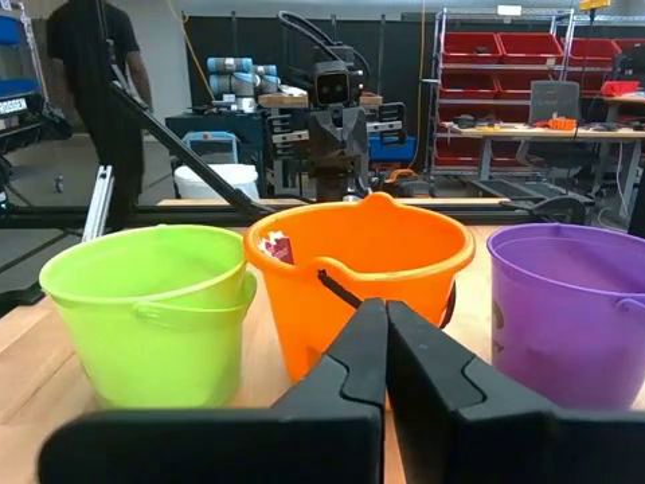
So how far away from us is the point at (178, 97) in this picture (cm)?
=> Approx. 476.4cm
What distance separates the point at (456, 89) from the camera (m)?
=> Approx. 3.848m
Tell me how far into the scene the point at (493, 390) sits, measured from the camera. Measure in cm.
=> Approx. 6.3cm
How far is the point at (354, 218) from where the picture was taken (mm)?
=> Approx. 393mm
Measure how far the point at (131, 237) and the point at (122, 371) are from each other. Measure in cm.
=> Approx. 13.5cm
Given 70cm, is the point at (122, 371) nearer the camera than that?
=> Yes
